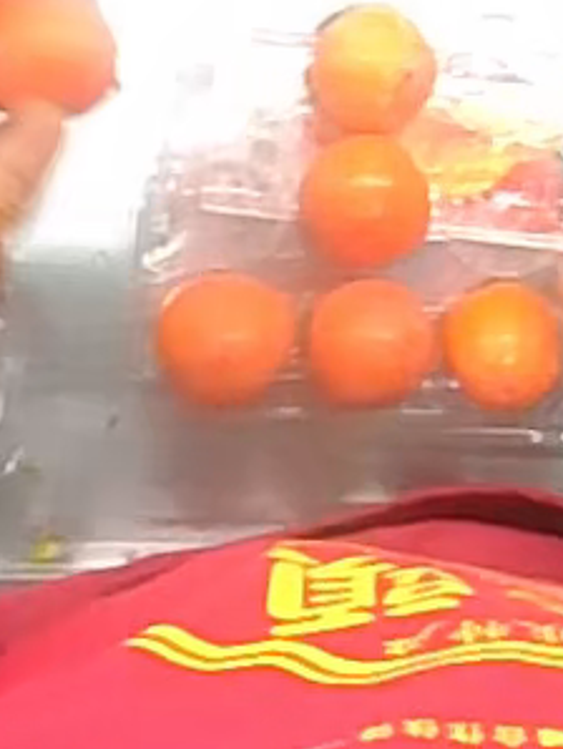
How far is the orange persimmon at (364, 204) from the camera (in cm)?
48.7
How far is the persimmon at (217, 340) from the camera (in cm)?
47.4
